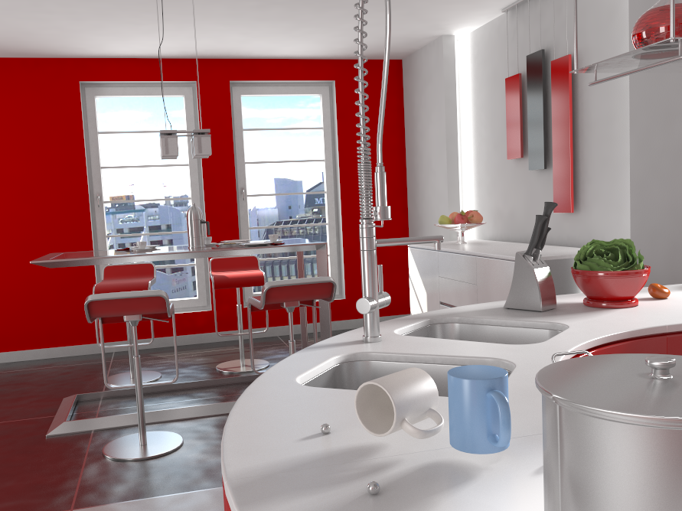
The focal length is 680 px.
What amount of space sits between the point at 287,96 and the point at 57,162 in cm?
217

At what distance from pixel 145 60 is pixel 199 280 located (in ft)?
6.66

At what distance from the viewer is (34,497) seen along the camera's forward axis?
298 cm

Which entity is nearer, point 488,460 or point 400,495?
point 400,495

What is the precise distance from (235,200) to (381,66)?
1.93 meters

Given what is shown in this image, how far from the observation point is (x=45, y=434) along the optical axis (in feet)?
12.6

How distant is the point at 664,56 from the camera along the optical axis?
2.06 meters

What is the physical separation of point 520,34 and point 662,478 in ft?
16.3

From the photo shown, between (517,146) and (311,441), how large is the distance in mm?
4337

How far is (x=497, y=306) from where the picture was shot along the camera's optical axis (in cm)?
219

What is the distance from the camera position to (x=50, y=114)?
19.2ft

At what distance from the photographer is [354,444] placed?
3.26 ft

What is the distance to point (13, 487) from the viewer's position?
3098 mm

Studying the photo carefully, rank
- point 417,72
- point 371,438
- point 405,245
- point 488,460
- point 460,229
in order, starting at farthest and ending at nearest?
point 405,245
point 417,72
point 460,229
point 371,438
point 488,460

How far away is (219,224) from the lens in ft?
20.6

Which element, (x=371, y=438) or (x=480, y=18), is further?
(x=480, y=18)

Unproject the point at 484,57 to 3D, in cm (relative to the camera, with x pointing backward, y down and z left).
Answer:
(-551, -159, -116)

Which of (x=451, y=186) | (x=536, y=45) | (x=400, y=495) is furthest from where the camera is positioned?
(x=451, y=186)

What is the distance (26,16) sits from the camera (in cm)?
460

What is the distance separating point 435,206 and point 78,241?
10.4ft

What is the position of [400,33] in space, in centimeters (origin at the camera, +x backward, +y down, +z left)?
(-562, -182, -49)

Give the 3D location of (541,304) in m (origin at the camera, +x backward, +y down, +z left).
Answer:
(-2.04, 0.15, -0.60)

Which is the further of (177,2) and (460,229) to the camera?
(460,229)
